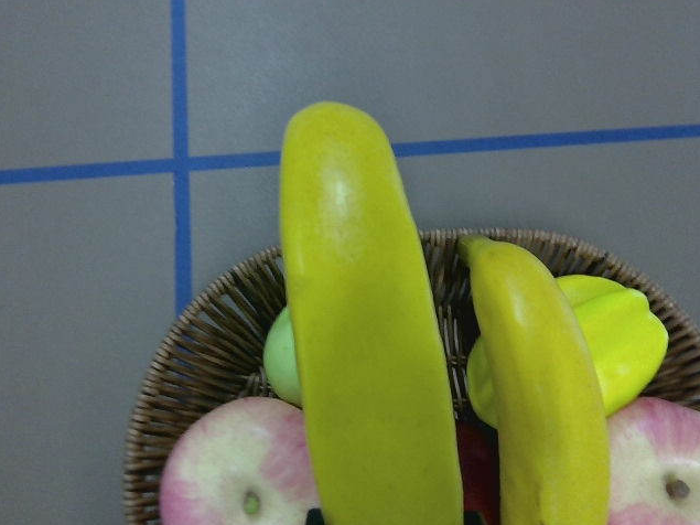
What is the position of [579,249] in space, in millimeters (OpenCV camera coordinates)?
(119, -7, 263)

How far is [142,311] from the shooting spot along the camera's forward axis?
0.329 metres

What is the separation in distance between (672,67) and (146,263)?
0.413 m

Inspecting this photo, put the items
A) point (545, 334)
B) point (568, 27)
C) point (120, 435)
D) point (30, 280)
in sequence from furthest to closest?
1. point (568, 27)
2. point (30, 280)
3. point (120, 435)
4. point (545, 334)

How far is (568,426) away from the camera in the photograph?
0.505 ft

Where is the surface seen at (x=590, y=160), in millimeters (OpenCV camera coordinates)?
(172, -73, 364)

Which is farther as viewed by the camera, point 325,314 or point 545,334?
point 545,334

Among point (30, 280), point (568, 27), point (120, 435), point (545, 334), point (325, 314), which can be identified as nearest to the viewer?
point (325, 314)

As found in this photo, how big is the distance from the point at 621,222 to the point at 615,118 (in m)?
0.084

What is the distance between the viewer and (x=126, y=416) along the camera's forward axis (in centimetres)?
31.2

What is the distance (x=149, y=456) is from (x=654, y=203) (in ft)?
1.162

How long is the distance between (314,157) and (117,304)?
23.5 cm

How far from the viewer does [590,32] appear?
0.394 meters

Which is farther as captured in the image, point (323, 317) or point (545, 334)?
point (545, 334)

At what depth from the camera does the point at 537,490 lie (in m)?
0.159

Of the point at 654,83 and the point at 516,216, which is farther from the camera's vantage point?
the point at 654,83

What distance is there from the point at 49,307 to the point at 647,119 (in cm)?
43.9

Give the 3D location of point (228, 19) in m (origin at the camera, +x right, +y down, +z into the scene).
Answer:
(-0.094, -0.188, 0.392)

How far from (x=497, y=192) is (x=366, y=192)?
0.765 feet

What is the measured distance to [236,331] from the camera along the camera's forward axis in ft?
0.900

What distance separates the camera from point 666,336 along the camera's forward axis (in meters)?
0.237

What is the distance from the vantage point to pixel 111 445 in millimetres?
308

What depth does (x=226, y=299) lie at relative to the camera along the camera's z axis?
271 mm
